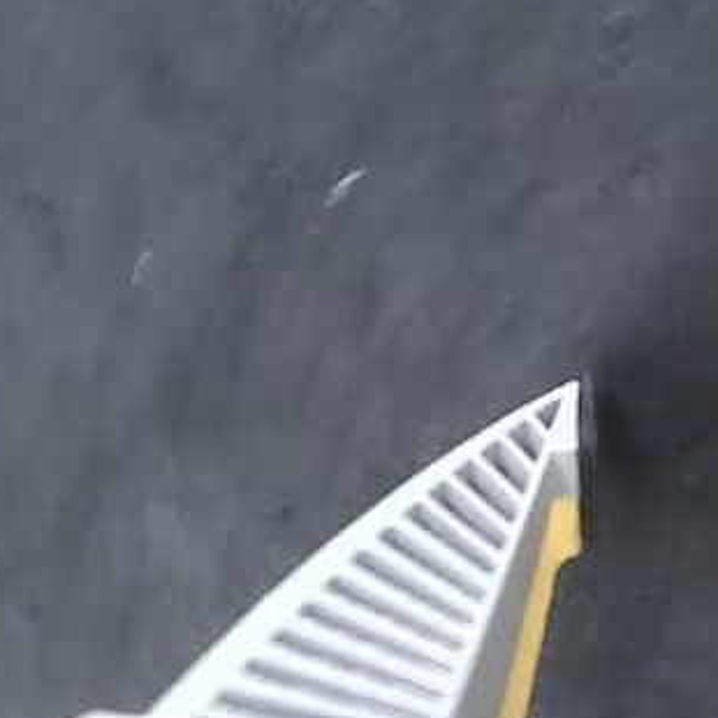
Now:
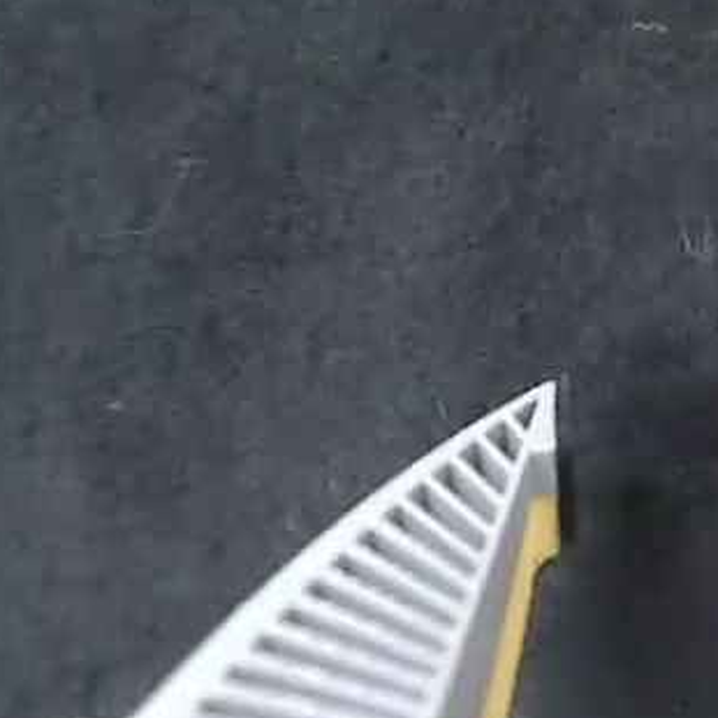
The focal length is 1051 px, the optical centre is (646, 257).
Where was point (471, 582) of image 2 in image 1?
on the gripper
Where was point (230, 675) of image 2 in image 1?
on the gripper
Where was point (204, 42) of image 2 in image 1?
out of view
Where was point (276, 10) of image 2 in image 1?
out of view
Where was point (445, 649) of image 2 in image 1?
on the gripper
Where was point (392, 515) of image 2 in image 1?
on the gripper
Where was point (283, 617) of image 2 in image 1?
on the gripper
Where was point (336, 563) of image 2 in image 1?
on the gripper
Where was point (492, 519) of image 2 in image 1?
on the gripper
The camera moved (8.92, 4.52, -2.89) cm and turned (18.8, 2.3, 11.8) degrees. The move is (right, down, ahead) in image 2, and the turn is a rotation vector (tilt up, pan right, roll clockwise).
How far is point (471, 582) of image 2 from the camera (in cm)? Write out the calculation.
In image 1: it moves with the camera, so can't triangulate
Estimated depth ≈ 9.4 cm
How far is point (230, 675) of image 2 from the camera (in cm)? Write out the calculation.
In image 1: it moves with the camera, so can't triangulate
Estimated depth ≈ 8.3 cm
